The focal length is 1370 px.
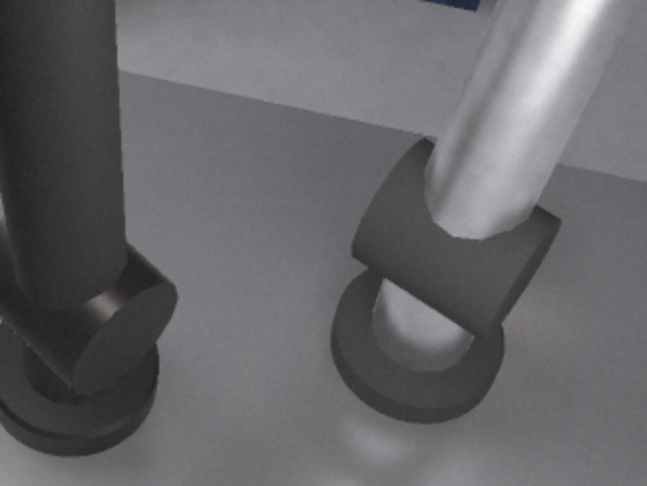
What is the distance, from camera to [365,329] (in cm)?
112.7

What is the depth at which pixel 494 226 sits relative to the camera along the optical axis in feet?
3.179

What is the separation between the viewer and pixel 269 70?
2517mm

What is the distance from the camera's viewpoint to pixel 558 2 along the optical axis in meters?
0.846

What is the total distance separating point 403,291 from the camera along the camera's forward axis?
1047 mm

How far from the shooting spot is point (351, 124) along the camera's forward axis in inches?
51.03

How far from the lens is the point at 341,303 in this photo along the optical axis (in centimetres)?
113.9

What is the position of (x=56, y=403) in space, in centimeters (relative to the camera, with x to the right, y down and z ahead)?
(-20.4, 12.2, 104.7)

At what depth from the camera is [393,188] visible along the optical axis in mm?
992

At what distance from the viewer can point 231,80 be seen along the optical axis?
2.490 m

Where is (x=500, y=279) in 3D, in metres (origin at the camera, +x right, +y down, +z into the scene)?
(0.123, 0.025, 0.971)
